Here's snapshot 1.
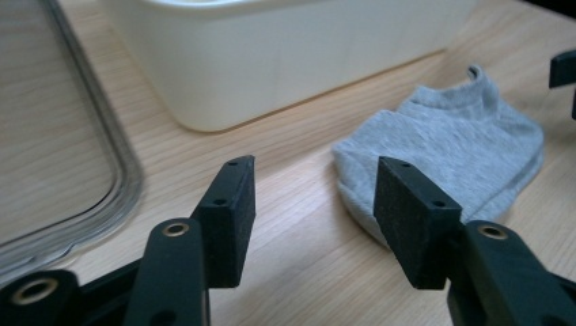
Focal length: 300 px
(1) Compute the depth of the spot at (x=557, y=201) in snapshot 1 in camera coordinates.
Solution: It's roughly 0.174 m from the lens.
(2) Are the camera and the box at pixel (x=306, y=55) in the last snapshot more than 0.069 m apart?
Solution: Yes
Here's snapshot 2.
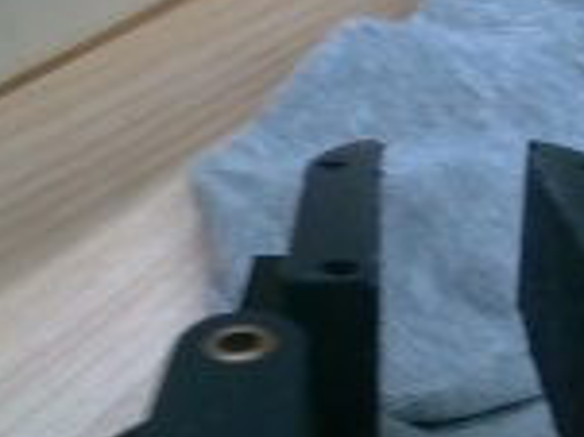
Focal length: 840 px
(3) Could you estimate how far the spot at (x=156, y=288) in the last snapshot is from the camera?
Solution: Roughly 0.151 m from the viewpoint.
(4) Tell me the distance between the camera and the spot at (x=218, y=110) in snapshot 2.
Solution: Its depth is about 0.177 m.
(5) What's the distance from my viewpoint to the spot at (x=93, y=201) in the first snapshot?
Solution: 0.136 m or so.
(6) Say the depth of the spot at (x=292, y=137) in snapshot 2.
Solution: 0.160 m, roughly.
